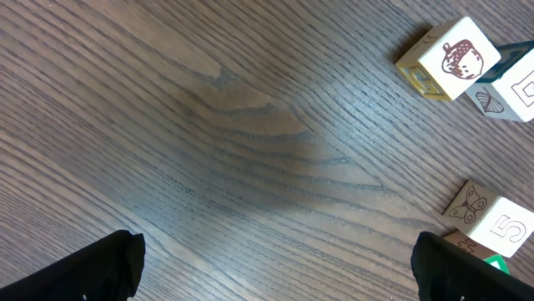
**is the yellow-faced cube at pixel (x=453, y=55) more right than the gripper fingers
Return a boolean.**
true

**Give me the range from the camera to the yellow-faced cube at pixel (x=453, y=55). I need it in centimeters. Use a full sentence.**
The estimated depth of the yellow-faced cube at pixel (x=453, y=55) from the camera is 13.7 cm.

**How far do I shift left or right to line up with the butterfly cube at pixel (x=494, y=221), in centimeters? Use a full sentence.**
The arm's lateral step to align the jaws with the butterfly cube at pixel (x=494, y=221) is 13.4 cm right.

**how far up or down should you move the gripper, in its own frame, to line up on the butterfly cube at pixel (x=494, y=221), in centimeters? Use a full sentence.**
The up/down offset of the butterfly cube at pixel (x=494, y=221) from the tool axis, in the gripper frame, is 3.4 cm down.

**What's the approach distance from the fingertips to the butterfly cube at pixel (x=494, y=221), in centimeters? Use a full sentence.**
The remaining forward travel before the fingers are even with the butterfly cube at pixel (x=494, y=221) is 5.4 cm.

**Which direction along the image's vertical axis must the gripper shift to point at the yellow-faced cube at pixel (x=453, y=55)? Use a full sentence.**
Per the wrist feed, pointing the jaws at the yellow-faced cube at pixel (x=453, y=55) needs a move up.

